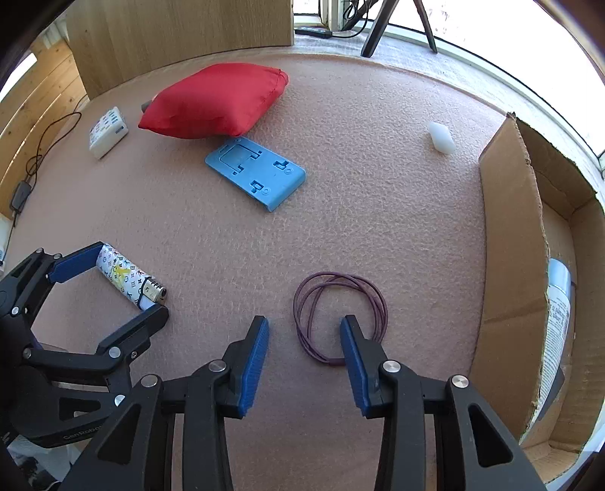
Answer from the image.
closer one (the point at (236, 73), the point at (274, 378)): The point at (274, 378)
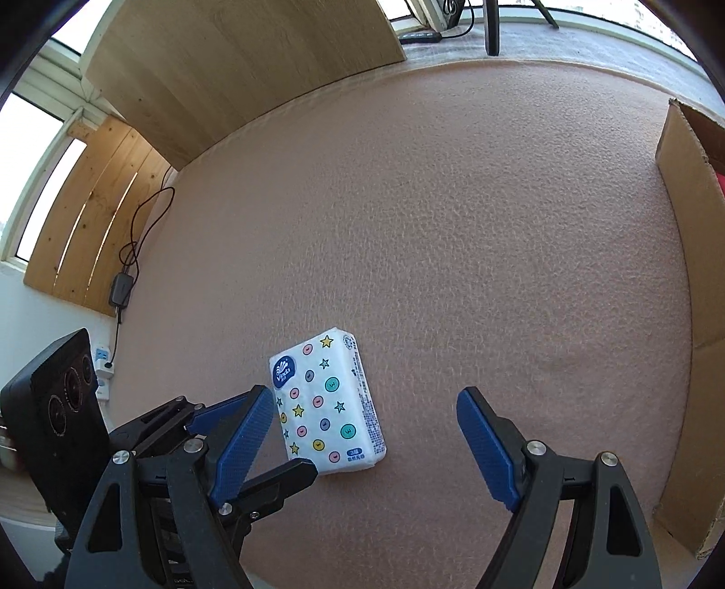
closer one (the point at (385, 267), the point at (213, 347)): The point at (385, 267)
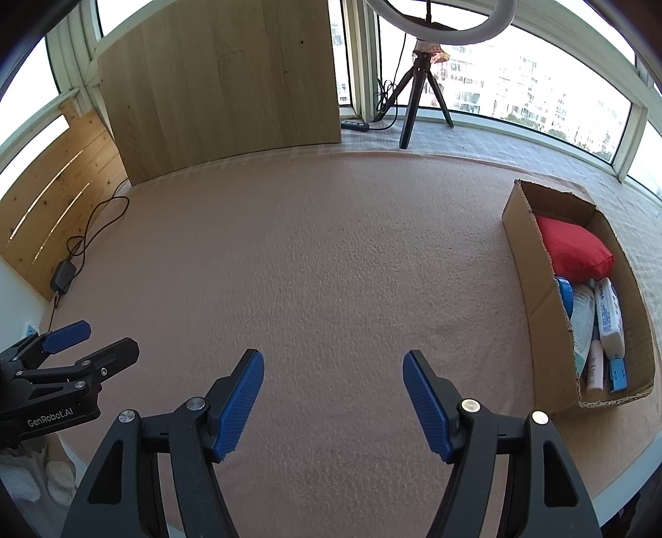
closer one (the point at (342, 307), the point at (312, 223)): The point at (342, 307)
